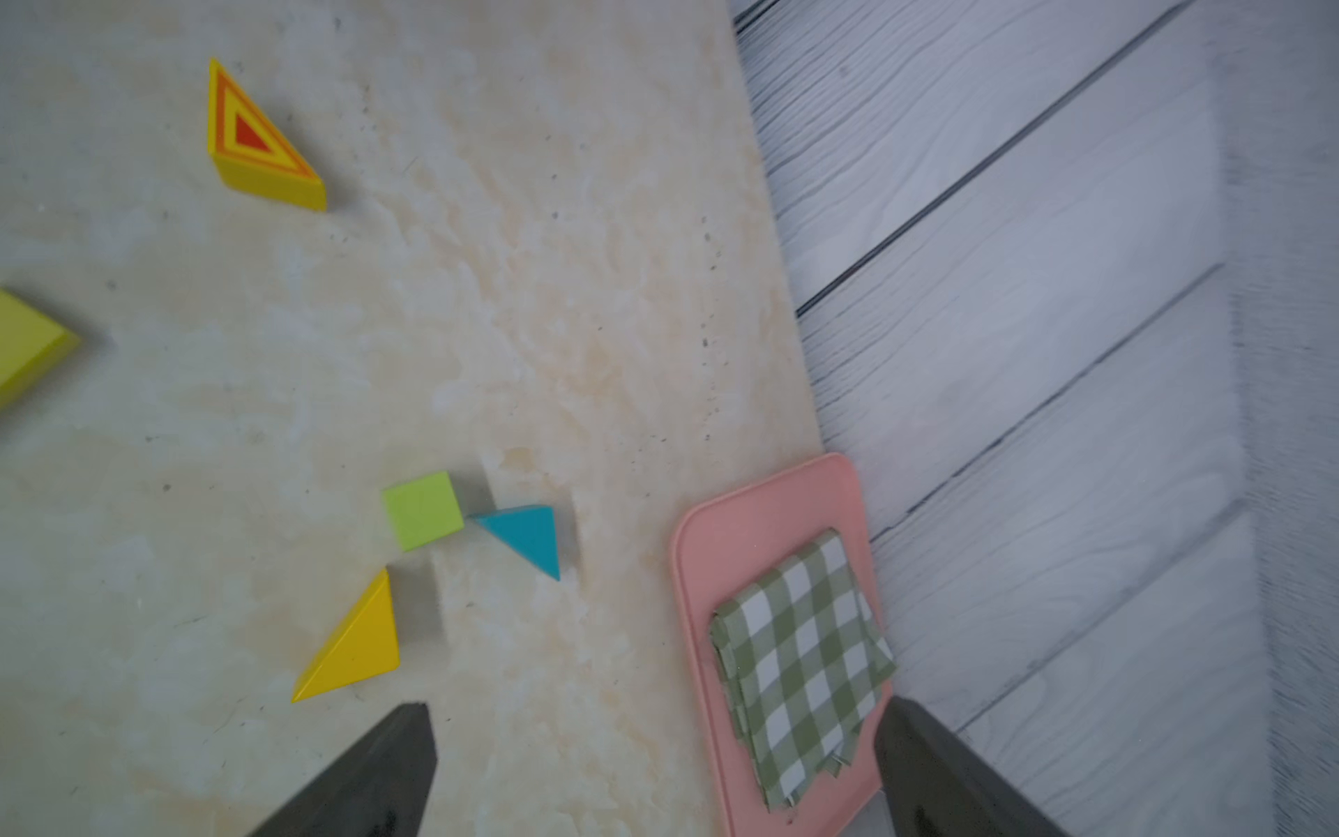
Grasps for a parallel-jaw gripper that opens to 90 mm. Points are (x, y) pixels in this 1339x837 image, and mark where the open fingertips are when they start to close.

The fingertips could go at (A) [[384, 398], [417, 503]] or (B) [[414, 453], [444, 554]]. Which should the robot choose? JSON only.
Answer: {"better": "B", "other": "finger_hits_object"}

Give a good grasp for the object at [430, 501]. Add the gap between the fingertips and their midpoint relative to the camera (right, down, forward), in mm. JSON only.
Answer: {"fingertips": [[365, 527], [469, 488]], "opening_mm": 51, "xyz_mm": [-126, 31, 247]}

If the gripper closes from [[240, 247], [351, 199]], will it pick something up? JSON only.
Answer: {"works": false, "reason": "slips"}

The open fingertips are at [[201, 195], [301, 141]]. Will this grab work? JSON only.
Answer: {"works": true}

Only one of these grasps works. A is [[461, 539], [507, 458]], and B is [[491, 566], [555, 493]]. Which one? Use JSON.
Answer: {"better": "B", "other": "blocked"}

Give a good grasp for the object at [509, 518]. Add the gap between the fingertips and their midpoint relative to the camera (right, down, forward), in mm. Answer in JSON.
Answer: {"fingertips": [[499, 566], [549, 490]], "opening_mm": 48, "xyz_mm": [-80, 45, 276]}

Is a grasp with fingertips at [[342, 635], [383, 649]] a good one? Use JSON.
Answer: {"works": false, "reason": "too_narrow"}

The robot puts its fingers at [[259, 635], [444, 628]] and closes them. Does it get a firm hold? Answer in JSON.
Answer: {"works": true}

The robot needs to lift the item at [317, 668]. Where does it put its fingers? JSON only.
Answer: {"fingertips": [[317, 610], [414, 661]]}

